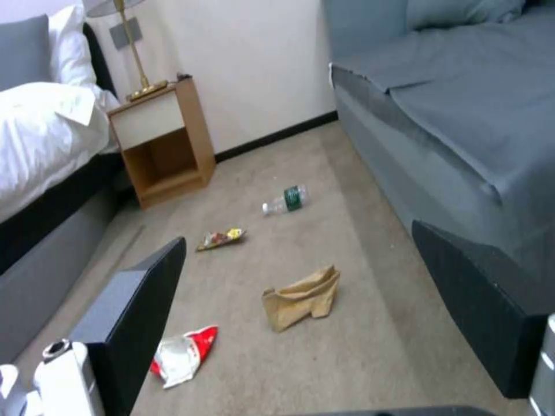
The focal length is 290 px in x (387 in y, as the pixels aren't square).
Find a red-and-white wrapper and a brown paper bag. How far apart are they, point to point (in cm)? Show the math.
Red-and-white wrapper: pixel (182, 355), depth ≈ 65.7 cm
Brown paper bag: pixel (302, 298), depth ≈ 66.2 cm
Offset across the image ≈ 29.3 cm
Depth offset = 66.2 - 65.7 = 0.5 cm
Straight-line distance = √(offset across the image² + depth offset²) = √(29.3² + 0.5²) = 29.3 cm
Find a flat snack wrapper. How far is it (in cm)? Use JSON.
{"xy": [220, 238], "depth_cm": 105.8}
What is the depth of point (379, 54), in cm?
110.2
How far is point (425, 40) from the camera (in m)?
1.017
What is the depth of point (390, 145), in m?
0.685
